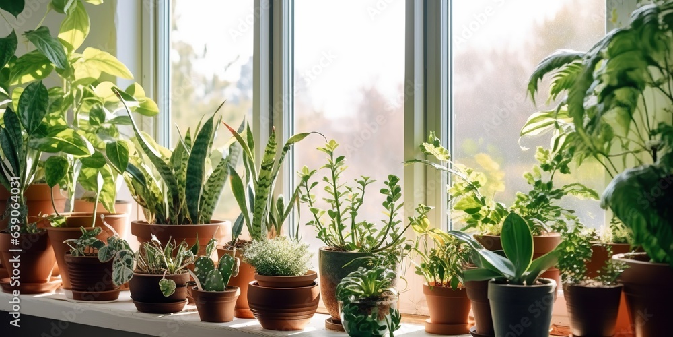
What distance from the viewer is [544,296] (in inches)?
48.7

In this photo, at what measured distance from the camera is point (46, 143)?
1739 mm

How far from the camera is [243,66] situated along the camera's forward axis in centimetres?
208

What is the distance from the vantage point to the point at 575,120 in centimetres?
111

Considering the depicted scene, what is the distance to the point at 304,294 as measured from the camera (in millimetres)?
1552

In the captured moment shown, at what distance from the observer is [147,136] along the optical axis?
2.04m

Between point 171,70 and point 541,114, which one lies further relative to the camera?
point 171,70

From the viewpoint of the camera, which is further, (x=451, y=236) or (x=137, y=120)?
(x=137, y=120)

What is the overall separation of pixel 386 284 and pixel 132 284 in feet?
2.48

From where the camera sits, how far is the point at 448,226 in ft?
5.67

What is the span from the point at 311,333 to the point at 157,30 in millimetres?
1358

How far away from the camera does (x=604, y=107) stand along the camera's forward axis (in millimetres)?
1070

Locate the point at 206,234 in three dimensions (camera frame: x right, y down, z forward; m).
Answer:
(-0.39, 0.20, 1.83)

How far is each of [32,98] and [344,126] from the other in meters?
0.93

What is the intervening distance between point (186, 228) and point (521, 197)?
37.9 inches

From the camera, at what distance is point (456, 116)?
68.2 inches

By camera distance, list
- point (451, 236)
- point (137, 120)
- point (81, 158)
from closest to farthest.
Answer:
point (451, 236), point (81, 158), point (137, 120)

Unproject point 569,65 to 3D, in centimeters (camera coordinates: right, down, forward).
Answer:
(51, -23, 134)

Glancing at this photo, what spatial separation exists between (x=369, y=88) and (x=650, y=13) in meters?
0.90

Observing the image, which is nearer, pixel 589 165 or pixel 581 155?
pixel 581 155

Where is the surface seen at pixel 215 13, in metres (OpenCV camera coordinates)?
(-0.43, -0.55, 2.16)

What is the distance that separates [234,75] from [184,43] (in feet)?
0.92

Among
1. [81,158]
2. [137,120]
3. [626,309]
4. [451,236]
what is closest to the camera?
[626,309]
